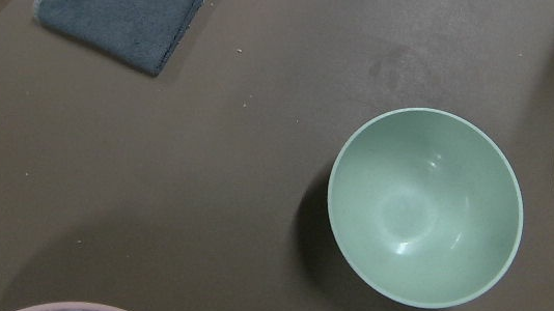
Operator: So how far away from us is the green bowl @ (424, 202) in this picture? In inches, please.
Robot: Somewhere near 14.7 inches.
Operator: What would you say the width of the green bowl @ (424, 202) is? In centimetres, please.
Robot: Around 13.2 centimetres, I'd say.
